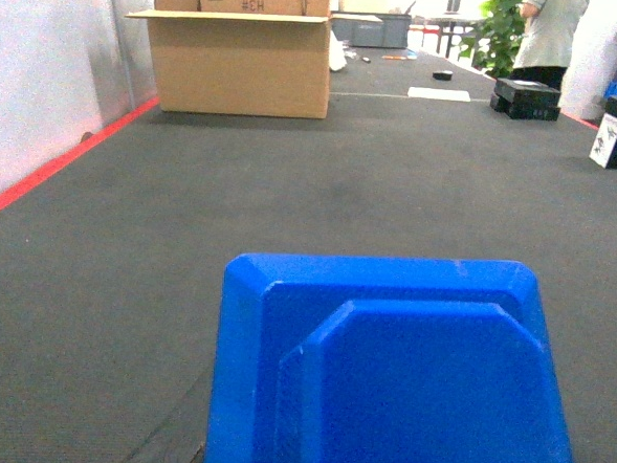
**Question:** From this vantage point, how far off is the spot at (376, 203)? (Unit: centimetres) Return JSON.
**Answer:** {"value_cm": 71.2}

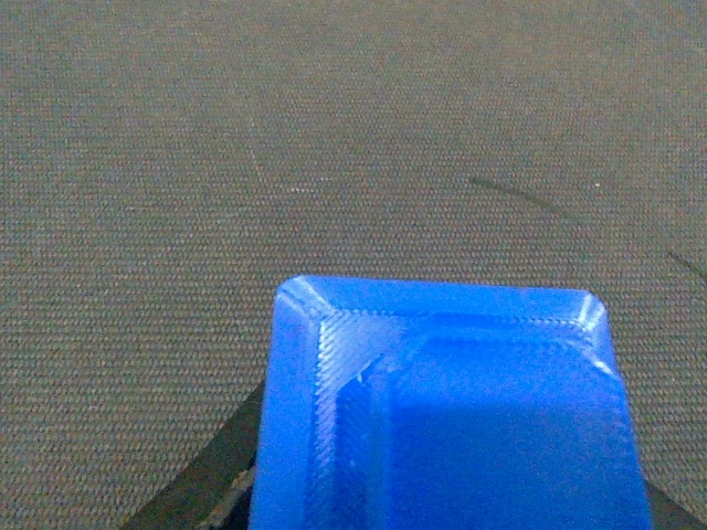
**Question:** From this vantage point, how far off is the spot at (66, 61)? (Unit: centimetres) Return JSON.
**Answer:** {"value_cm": 17.3}

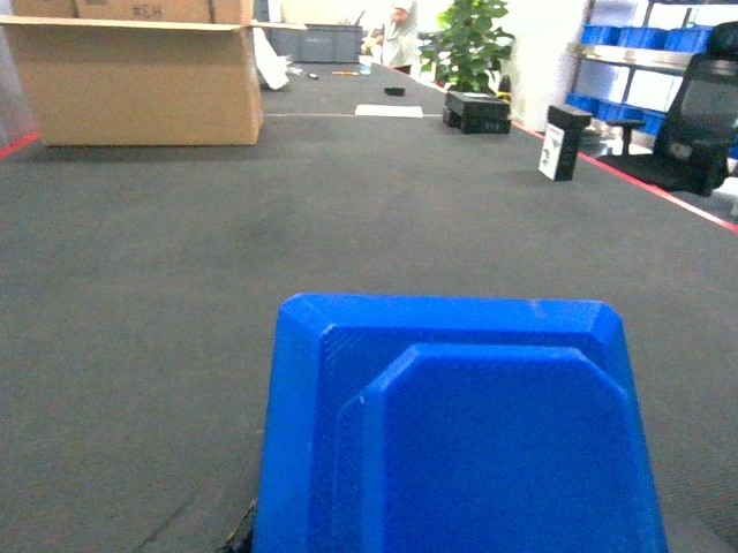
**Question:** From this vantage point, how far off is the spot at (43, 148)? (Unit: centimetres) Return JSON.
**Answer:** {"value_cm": 102.7}

